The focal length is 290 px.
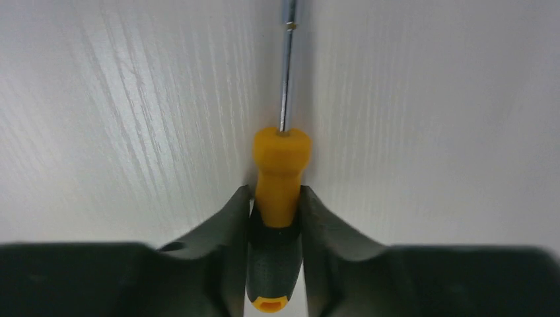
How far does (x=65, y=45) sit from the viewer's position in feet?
0.367

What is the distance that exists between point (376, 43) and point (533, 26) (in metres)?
0.073

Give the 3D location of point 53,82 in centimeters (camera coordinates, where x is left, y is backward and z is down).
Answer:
(9.4, -11.8, -3.2)

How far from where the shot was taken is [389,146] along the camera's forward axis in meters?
0.151

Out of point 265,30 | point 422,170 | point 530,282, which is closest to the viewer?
point 530,282

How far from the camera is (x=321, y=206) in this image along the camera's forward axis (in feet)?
0.365

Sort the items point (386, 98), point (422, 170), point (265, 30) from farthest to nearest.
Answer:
point (422, 170) → point (386, 98) → point (265, 30)

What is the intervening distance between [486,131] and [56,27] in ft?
0.675

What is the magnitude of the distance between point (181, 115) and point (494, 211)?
7.84 inches

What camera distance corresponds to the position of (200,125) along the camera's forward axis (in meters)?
0.134

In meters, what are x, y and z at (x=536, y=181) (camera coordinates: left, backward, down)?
(-0.159, -0.174, 0.013)

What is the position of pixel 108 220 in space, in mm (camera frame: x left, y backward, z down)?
(92, -154, 33)

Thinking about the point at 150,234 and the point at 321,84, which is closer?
the point at 321,84

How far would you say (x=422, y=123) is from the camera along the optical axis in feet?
0.479

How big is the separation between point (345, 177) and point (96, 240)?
14.3 cm

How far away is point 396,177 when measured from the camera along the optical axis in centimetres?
16.1

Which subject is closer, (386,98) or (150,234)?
(386,98)

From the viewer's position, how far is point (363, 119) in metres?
0.142

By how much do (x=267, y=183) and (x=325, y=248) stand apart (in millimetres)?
61

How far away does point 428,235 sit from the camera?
187 mm

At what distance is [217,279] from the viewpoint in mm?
60

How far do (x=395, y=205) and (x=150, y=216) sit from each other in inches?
5.54

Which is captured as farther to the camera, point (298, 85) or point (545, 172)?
point (545, 172)
